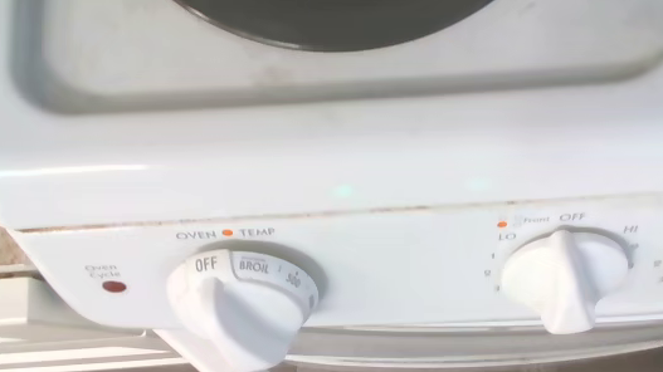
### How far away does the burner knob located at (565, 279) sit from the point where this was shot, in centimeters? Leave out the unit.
28.9

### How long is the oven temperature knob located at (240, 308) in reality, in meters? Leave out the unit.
0.054

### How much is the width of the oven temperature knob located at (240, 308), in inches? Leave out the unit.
1.5

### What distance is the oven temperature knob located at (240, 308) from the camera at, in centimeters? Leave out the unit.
29.2

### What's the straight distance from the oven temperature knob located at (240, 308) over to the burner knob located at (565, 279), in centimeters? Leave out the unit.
12.5

